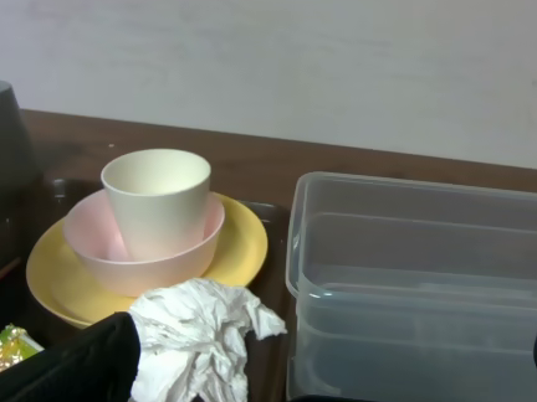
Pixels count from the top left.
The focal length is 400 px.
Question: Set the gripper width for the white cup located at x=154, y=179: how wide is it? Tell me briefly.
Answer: Somewhere near 68 mm.

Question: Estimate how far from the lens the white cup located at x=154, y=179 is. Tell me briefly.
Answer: Depth: 322 mm.

